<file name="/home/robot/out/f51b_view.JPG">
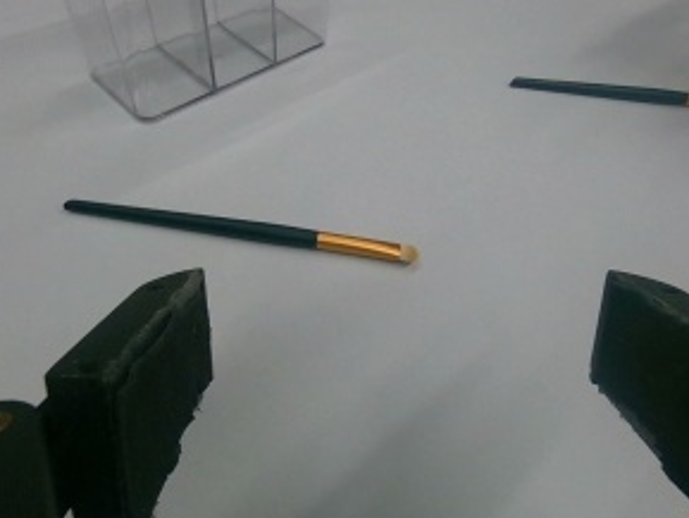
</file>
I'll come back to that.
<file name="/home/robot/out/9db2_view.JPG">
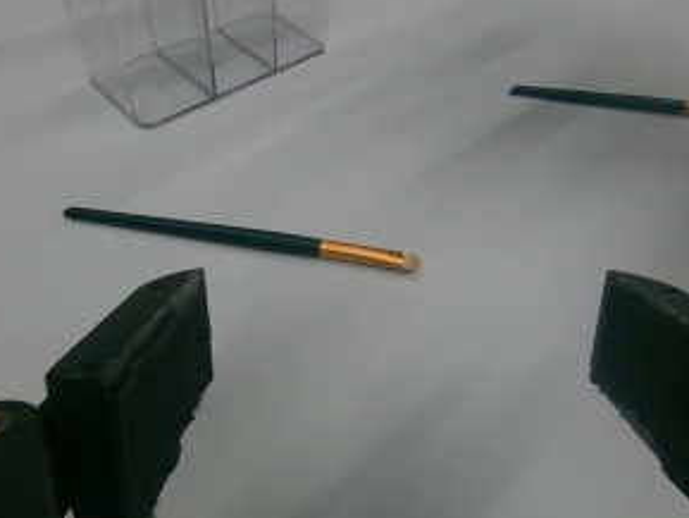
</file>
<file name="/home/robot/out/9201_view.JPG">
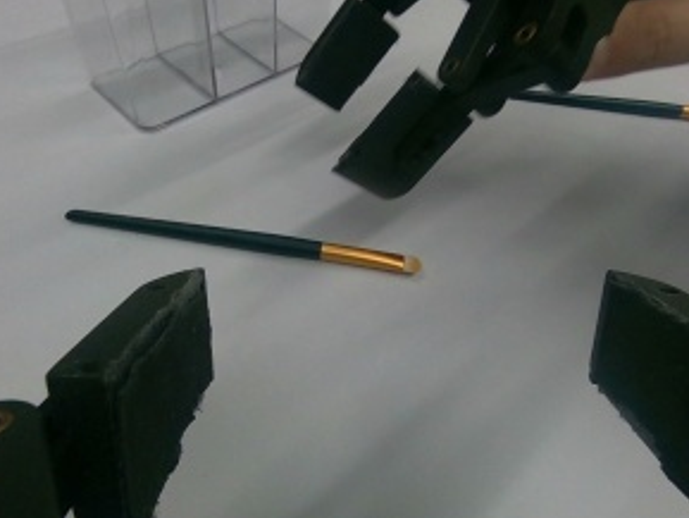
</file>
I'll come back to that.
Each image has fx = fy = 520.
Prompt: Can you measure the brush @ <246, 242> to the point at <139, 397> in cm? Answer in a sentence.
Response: The distance from the brush @ <246, 242> to the point at <139, 397> is 15.8 centimetres.

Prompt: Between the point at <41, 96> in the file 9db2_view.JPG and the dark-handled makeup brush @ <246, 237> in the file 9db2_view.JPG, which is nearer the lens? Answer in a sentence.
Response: The nearer to the camera, of the dark-handled makeup brush @ <246, 237> in the file 9db2_view.JPG and the point at <41, 96> in the file 9db2_view.JPG, is the dark-handled makeup brush @ <246, 237> in the file 9db2_view.JPG.

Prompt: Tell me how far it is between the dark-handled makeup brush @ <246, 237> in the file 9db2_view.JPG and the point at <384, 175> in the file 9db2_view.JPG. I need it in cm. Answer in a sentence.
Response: The actual distance between the dark-handled makeup brush @ <246, 237> in the file 9db2_view.JPG and the point at <384, 175> in the file 9db2_view.JPG is close to 7.9 centimetres.

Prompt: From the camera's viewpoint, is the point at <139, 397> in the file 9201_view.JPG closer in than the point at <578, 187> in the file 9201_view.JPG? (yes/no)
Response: Yes

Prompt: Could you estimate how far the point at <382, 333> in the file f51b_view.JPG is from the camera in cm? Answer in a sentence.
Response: The depth of the point at <382, 333> in the file f51b_view.JPG is 20.3 centimetres.

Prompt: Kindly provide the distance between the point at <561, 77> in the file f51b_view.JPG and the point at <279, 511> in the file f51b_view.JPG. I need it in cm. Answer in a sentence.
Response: In the real scene, the point at <561, 77> in the file f51b_view.JPG and the point at <279, 511> in the file f51b_view.JPG are separated by 29.7 centimetres, point to point.

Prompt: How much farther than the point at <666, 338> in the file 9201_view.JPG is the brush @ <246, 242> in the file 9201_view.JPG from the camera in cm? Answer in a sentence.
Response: Along the depth axis, the brush @ <246, 242> in the file 9201_view.JPG lies beyond the point at <666, 338> in the file 9201_view.JPG by 14.6 centimetres.

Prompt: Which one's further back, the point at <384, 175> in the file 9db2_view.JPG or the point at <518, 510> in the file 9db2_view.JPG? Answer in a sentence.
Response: Comparing the point at <518, 510> in the file 9db2_view.JPG and the point at <384, 175> in the file 9db2_view.JPG, the more distant object is the point at <384, 175> in the file 9db2_view.JPG.

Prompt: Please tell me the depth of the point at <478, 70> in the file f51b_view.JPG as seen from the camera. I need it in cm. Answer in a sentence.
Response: The point at <478, 70> in the file f51b_view.JPG is at a depth of 31.9 centimetres.

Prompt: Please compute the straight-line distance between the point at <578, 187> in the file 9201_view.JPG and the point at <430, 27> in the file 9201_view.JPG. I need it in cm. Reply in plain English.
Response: Straight-line distance, the point at <578, 187> in the file 9201_view.JPG to the point at <430, 27> in the file 9201_view.JPG: 16.2 centimetres.

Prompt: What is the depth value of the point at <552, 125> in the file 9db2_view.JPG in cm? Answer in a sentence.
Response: The point at <552, 125> in the file 9db2_view.JPG appears at a camera distance of 29.7 centimetres.

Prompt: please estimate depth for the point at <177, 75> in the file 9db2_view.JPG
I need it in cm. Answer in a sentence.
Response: Along the camera's viewing axis, the point at <177, 75> in the file 9db2_view.JPG is 25.6 centimetres out.

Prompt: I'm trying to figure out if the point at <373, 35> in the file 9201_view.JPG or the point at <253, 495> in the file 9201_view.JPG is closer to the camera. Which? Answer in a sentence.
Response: Between the point at <373, 35> in the file 9201_view.JPG and the point at <253, 495> in the file 9201_view.JPG, the lens is nearest to the point at <253, 495> in the file 9201_view.JPG.

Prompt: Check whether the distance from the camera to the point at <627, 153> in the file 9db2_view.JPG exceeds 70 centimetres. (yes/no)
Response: No

